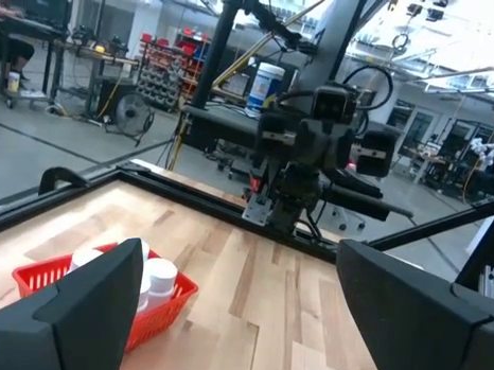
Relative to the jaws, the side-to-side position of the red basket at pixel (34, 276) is 180 mm to the left.
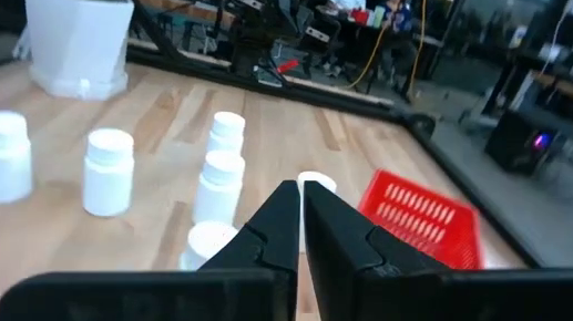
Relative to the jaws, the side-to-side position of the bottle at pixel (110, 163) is 148 mm to the left.
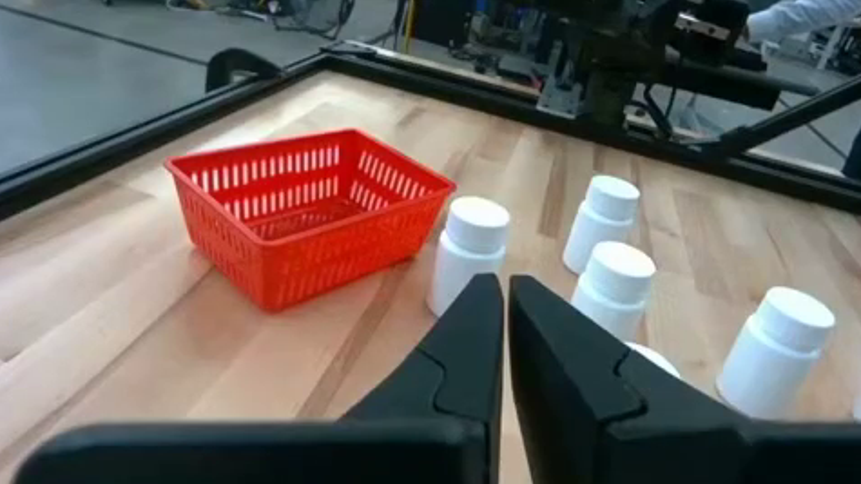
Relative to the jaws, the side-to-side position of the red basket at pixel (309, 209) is 133 mm to the left.
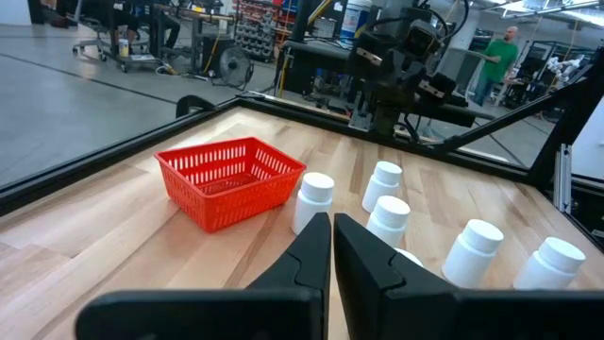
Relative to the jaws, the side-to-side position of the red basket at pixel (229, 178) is 133 mm to the left.
